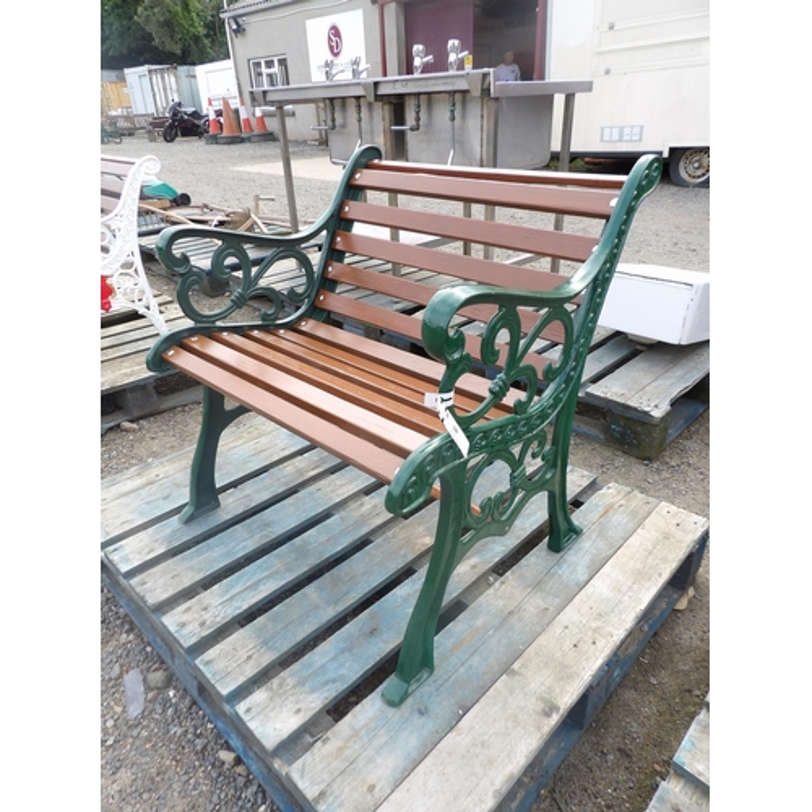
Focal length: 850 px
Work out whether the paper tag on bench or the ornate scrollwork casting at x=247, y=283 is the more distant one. The ornate scrollwork casting
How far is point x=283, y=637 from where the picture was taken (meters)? 1.74 meters
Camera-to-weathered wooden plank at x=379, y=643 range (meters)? 1.72 meters
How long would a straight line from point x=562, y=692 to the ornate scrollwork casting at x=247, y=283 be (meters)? 1.15 meters
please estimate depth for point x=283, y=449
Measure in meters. 2.26 meters
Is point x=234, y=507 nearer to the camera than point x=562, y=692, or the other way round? Point x=562, y=692
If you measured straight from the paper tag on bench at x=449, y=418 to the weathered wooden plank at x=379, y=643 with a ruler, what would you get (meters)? 0.54 meters
